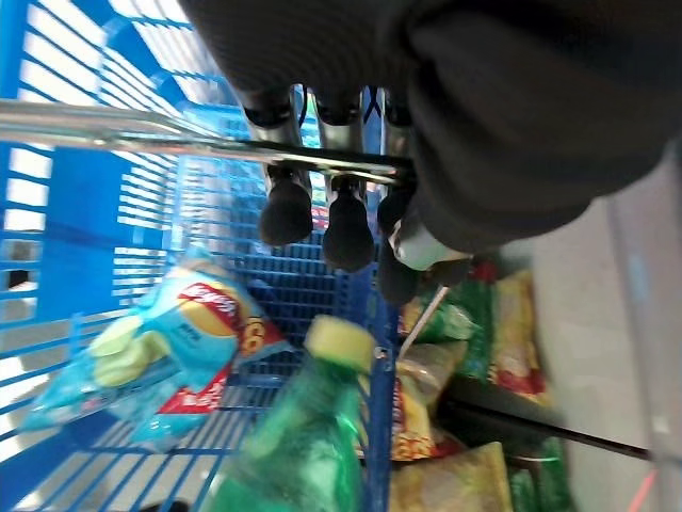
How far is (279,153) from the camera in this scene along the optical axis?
0.112 m

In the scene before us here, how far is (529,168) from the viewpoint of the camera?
0.054 meters

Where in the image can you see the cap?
[338,340]

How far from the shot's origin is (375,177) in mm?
124

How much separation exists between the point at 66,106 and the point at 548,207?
132mm

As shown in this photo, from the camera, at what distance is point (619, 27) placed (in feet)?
0.127

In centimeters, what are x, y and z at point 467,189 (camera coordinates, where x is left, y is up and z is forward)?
(-2.2, 1.6, 6.1)

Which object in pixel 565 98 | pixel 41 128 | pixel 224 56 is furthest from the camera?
pixel 41 128

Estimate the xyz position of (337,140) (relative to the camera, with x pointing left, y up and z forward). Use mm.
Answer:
(4, 48, 118)

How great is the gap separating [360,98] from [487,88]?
0.069 metres

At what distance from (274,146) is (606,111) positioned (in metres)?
0.091

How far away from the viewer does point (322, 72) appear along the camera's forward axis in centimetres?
6.9

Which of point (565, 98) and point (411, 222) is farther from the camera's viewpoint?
point (411, 222)

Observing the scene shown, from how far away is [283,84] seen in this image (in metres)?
0.075

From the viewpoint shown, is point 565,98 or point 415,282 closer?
point 565,98

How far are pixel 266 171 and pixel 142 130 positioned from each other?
4.0cm

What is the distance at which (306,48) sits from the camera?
0.063 metres

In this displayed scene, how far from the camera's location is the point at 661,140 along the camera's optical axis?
49mm
